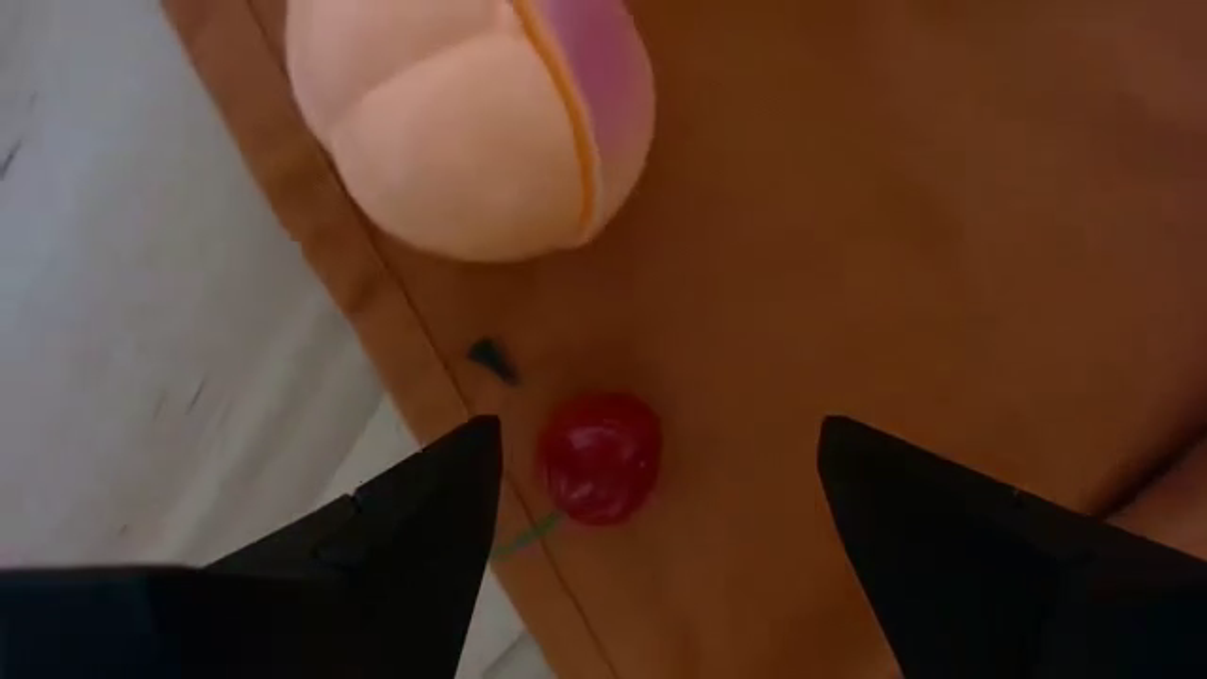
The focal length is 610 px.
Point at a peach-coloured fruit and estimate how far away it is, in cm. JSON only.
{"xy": [478, 115], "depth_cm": 7.7}
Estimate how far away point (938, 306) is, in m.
0.122
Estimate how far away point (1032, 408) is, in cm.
12.5
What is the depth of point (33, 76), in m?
0.116
